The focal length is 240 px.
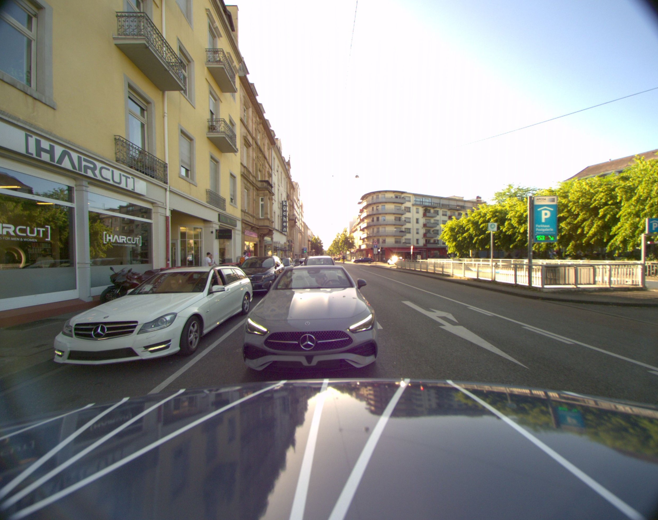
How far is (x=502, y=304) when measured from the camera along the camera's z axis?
8531 mm

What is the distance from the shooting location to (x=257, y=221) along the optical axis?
76.9 ft

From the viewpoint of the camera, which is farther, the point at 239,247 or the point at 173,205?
the point at 239,247

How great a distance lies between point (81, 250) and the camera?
6559 millimetres

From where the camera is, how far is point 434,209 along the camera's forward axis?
222 ft

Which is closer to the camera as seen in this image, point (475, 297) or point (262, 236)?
point (475, 297)

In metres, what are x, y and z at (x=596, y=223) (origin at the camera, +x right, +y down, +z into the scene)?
(19.25, -2.61, 17.48)

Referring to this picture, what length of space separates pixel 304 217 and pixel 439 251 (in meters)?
42.8

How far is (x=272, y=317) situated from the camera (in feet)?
10.8

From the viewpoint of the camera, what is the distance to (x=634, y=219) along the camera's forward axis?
15061 millimetres

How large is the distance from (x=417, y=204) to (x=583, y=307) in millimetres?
60613

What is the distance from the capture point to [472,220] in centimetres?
3055

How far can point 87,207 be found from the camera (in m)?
6.90

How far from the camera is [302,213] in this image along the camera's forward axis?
2775 inches

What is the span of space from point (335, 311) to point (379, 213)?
199ft

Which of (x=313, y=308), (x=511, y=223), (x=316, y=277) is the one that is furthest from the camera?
(x=511, y=223)

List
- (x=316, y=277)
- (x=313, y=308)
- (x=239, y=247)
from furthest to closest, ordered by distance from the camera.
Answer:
(x=239, y=247), (x=316, y=277), (x=313, y=308)

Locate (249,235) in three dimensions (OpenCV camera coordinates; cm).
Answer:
(-700, -219, 2104)

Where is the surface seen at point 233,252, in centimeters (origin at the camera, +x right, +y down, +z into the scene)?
(-719, -58, 1794)

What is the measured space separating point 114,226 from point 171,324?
10.9 m

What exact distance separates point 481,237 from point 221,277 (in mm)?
31104

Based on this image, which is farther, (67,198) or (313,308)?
(67,198)

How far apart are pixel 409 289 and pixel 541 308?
4871 millimetres
